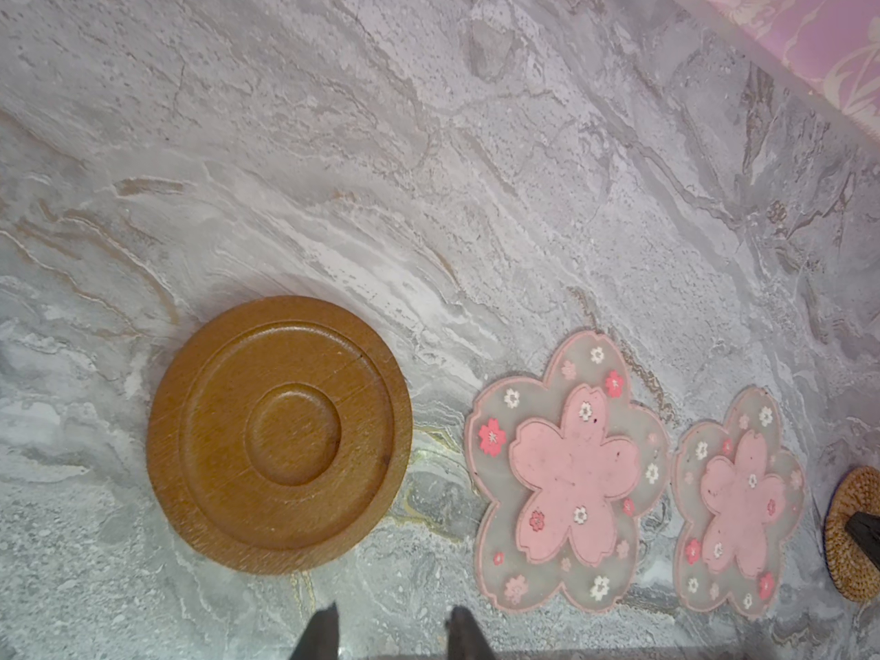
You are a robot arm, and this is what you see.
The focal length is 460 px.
**Question:** Would you mind estimating how wide the brown coaster seen at column 282, row 411 is?
**Answer:** Approx. 11 cm.

**Question:** In terms of depth, which comes first from the camera: the brown disc seen at column 863, row 491 or the brown coaster seen at column 282, row 411?
**Answer:** The brown coaster.

